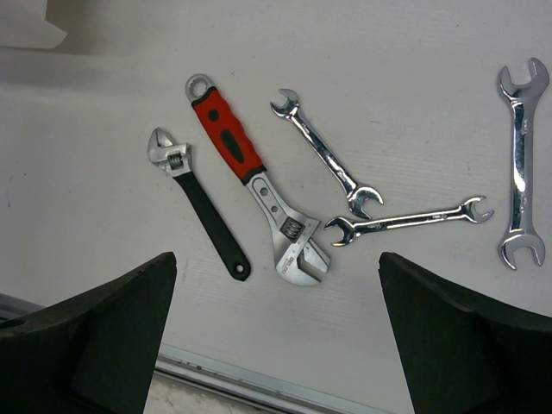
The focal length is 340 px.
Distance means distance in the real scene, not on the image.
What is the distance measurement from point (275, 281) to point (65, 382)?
0.28 meters

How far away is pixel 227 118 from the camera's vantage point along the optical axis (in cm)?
34.6

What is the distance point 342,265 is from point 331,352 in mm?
86

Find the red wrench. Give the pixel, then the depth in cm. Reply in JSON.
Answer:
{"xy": [226, 139], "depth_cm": 34.5}

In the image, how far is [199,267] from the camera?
0.36 m

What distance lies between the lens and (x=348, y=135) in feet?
1.08

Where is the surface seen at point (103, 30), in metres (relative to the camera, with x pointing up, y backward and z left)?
(0.214, -0.401, 0.212)

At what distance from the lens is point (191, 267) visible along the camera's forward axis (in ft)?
1.20

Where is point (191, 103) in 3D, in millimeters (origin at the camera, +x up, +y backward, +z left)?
(112, -359, 94)

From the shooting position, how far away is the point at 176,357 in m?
0.37

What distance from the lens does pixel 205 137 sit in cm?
36.6

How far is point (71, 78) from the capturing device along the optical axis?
16.14 inches

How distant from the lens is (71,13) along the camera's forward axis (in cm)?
41.1

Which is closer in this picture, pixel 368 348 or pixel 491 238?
pixel 491 238

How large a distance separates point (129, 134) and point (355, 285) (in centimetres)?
29.9

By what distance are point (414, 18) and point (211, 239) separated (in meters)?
0.29

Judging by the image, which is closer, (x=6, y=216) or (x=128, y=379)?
(x=128, y=379)

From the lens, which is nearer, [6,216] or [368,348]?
[368,348]
